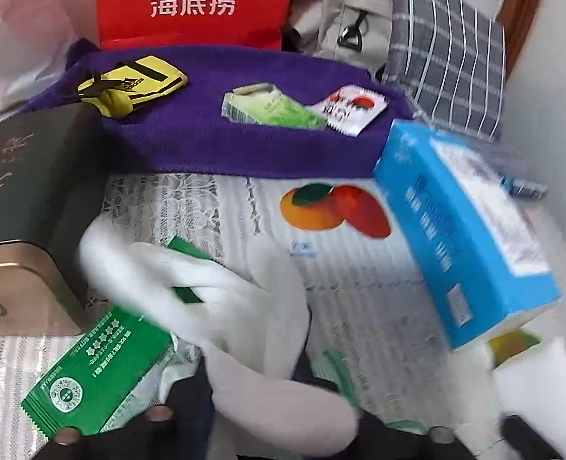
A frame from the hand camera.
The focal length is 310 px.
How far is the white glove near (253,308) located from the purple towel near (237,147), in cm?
11.5 centimeters.
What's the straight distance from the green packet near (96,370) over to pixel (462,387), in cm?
19.8 centimeters.
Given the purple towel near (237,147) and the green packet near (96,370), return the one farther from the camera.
The purple towel.
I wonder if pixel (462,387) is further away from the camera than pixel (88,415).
Yes.
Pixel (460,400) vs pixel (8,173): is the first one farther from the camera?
Yes.
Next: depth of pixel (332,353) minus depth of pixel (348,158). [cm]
-8.6 centimeters.
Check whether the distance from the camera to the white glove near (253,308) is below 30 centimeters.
Yes.
